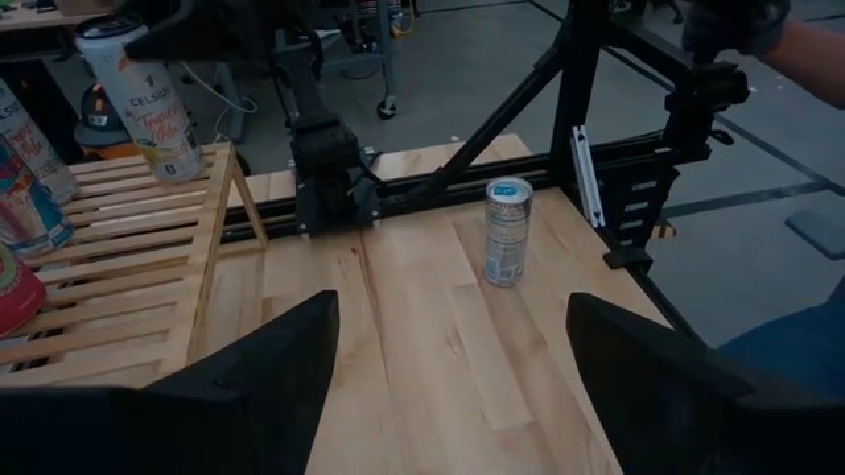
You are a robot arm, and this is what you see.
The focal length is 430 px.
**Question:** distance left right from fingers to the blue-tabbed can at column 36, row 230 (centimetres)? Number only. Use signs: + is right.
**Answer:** -34.9

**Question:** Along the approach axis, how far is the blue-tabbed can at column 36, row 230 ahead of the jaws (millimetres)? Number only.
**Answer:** 251

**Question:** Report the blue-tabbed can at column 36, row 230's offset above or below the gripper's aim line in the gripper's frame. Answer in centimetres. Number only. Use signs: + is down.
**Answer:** 6.1

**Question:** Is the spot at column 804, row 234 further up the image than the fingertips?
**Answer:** yes

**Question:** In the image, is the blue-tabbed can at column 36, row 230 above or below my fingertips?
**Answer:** above

